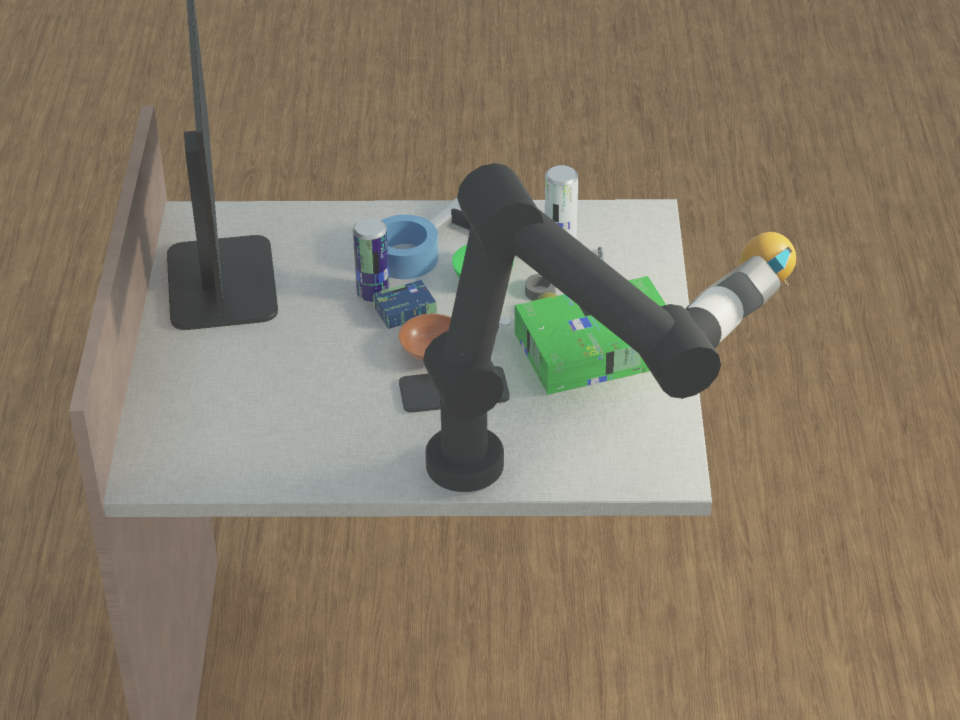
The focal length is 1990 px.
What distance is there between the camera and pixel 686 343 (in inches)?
101.26

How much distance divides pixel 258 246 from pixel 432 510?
65.4 cm

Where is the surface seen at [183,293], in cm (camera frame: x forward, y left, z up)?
(317.7, 47.3, 10.6)

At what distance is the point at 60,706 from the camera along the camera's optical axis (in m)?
3.713

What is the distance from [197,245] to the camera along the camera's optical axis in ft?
10.237

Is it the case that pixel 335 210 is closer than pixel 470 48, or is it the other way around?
pixel 335 210

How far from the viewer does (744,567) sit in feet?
12.999

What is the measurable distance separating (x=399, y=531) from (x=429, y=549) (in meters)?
0.080

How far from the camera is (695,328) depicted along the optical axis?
2605 millimetres

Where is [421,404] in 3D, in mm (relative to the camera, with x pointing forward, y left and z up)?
(2976, 87, -66)

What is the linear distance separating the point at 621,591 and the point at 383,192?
4.678ft

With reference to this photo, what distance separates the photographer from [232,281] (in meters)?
3.199

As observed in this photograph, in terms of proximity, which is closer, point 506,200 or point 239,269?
point 506,200

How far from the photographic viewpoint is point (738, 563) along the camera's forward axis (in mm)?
3970

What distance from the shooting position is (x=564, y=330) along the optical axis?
3.025 m

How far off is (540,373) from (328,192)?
201.4 cm

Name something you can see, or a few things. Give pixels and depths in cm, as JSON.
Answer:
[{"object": "monitor", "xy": [236, 253], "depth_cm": 325.4}]

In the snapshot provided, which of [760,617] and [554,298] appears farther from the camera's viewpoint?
[760,617]
